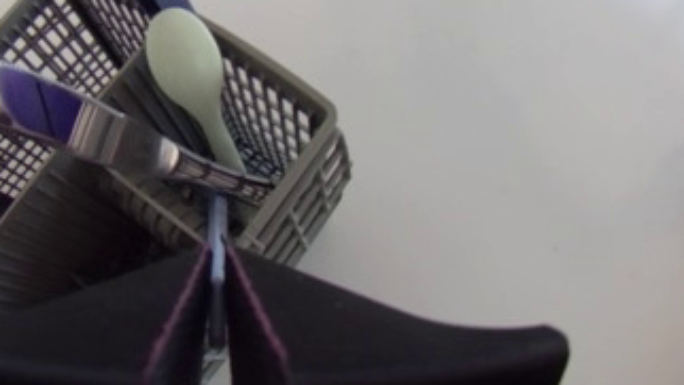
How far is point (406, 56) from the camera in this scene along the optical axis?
0.29 metres

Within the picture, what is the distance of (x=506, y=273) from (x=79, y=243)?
21.7cm

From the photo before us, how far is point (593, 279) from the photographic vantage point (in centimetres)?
25.6

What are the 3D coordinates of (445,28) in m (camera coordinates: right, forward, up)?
(0.071, 0.298, 0.102)

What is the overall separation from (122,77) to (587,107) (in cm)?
27.5

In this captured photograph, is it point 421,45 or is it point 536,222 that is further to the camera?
point 421,45

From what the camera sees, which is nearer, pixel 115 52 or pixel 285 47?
pixel 115 52

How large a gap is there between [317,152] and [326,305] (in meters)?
0.09

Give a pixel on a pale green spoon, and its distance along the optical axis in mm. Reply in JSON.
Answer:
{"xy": [192, 81], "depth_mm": 151}

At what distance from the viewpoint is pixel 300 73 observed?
28.6cm

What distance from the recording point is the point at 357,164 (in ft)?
0.89

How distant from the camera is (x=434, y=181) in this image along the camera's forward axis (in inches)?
10.60

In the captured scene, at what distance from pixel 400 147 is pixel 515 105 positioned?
81 millimetres

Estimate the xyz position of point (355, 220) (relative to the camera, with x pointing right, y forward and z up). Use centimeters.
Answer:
(0.8, 26.2, -1.5)

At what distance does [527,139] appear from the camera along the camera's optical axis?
278mm

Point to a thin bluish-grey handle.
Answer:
(217, 228)

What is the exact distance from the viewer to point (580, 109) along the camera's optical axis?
285 millimetres

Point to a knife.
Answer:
(15, 98)

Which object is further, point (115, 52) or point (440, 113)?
point (440, 113)

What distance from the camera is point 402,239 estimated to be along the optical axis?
26.0 centimetres
